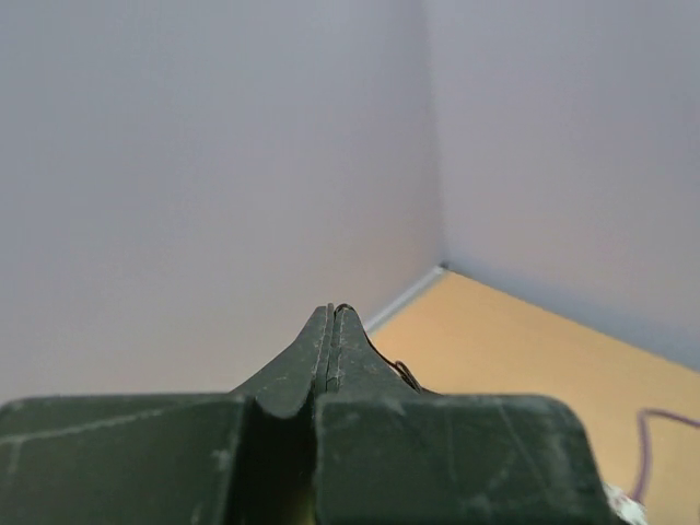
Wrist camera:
<question>Tell me how far into the scene pixel [351, 370] sits, measured from the camera. Measure in centimeters. Digits only.</question>
<answer>8.9</answer>
<question>Tell me how far into the scene pixel [599, 421] sits, measured from the camera. Measure in centimeters. Digits only.</question>
<answer>70.6</answer>
<question>Tell me how far into the scene pixel [253, 126] sits, measured from the camera. Measure in centimeters. Digits only.</question>
<answer>63.3</answer>
